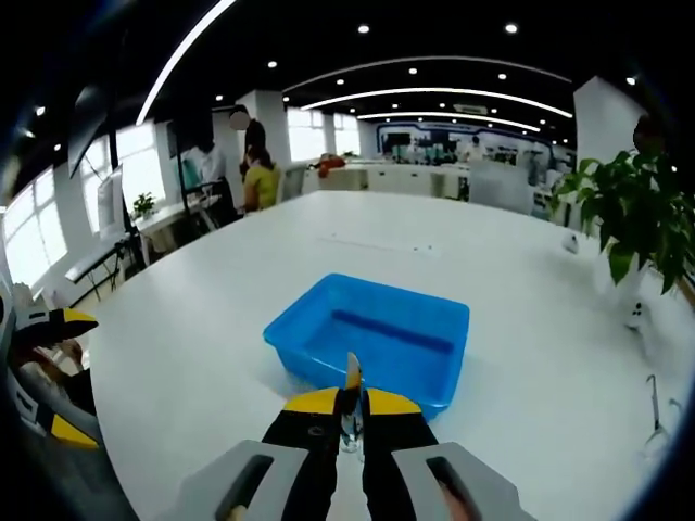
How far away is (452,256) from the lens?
415mm

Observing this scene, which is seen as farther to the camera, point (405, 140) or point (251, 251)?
point (405, 140)

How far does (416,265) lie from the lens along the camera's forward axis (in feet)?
1.29

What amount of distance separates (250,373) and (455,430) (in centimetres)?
20.8

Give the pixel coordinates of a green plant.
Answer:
(623, 206)

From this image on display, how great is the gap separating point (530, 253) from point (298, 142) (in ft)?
17.55

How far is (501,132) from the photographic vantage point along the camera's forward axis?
11.981 ft

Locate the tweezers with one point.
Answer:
(352,380)

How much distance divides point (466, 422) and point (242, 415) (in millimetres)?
202

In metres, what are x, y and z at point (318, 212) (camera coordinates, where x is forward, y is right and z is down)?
(0.757, -0.110, -0.220)

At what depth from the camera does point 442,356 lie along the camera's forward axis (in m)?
0.22

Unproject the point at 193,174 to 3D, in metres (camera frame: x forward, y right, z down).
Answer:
(1.246, -1.132, -0.739)

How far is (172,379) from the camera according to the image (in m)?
0.19

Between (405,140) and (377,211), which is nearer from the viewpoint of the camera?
(377,211)

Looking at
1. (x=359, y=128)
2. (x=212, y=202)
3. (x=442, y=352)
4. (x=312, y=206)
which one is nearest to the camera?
(x=442, y=352)

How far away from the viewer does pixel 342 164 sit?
2946 mm

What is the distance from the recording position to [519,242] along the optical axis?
470 mm

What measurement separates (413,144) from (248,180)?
439.9 cm

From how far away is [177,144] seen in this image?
43.08 inches
